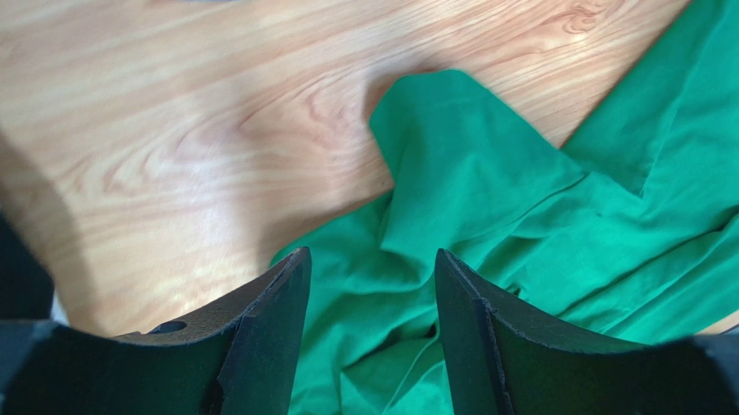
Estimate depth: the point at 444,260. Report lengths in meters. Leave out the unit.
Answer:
0.133
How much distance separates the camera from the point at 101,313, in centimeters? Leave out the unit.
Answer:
21.8
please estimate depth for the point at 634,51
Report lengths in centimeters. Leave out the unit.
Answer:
25.4
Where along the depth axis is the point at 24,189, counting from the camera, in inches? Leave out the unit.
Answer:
7.4
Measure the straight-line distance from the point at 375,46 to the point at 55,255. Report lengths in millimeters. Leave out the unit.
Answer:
209
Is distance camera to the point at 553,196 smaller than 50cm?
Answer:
yes
